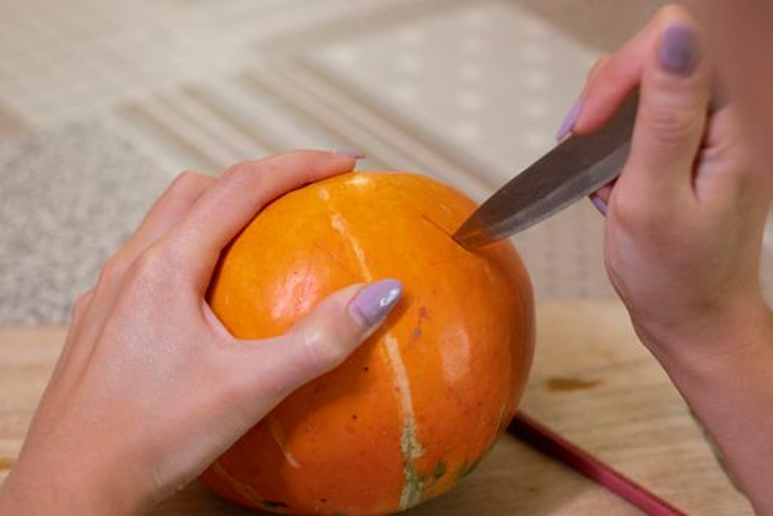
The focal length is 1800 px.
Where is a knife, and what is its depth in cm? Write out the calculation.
Location: (554, 180)
Edges: (461, 245), (638, 106)
Size in the image = sqrt((638 - 461)^2 + (245 - 106)^2) = 225 px
Physical size: about 8.5 cm
Depth = focal length * physical size / size in the image = 1800 * 8.5 / 225 = 68.0 cm
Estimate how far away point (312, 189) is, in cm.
75.2
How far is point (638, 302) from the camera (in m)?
0.69
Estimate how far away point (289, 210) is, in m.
0.74
